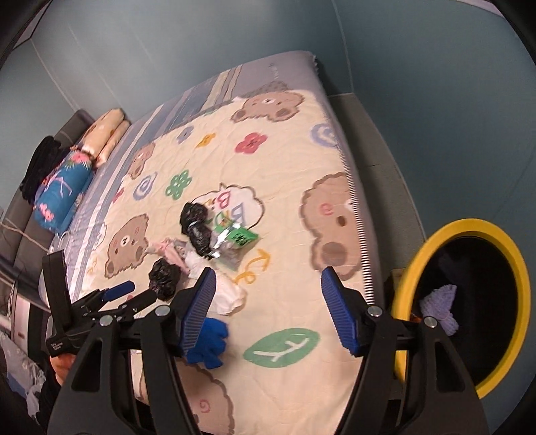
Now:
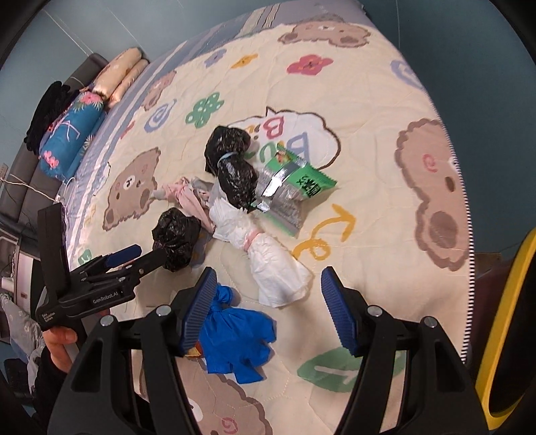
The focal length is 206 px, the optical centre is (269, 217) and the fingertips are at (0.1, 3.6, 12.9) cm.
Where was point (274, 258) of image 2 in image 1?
[222, 283]
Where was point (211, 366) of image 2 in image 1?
[189, 357]
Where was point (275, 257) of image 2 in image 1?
[222, 282]
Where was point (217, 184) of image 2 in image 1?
[189, 242]
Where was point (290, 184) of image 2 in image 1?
[229, 239]
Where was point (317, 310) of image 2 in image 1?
[250, 314]
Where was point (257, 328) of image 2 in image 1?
[216, 329]
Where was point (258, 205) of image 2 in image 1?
[213, 254]
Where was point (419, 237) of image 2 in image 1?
[313, 261]
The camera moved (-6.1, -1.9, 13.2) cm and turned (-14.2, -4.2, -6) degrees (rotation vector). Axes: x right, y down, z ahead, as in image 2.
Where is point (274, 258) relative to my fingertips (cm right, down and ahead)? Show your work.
Match in image 1: (222, 283)
Lens distortion: too large to triangulate
Estimated depth ≈ 18.5 cm
Right of the camera = (x - centre x) × depth / focal length = (274 - 269) × 18.5 / 206 = 0.4 cm
Down from the camera = (y - centre y) × depth / focal length = (258 - 217) × 18.5 / 206 = 3.7 cm
From the fingertips = (right, down, depth) - fingertips = (0.4, 3.7, 18.5) - (0.1, 3.6, 12.9) = (0.3, 0.1, 5.6) cm
Between the fingers? no
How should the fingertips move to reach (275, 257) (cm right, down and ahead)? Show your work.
Match in image 1: (222, 282)
Lens distortion: too large to triangulate
Estimated depth ≈ 18.5 cm
Right of the camera = (x - centre x) × depth / focal length = (275 - 269) × 18.5 / 206 = 0.5 cm
Down from the camera = (y - centre y) × depth / focal length = (257 - 217) × 18.5 / 206 = 3.6 cm
From the fingertips = (right, down, depth) - fingertips = (0.5, 3.6, 18.5) - (0.1, 3.6, 12.9) = (0.4, 0.0, 5.6) cm
Between the fingers? no
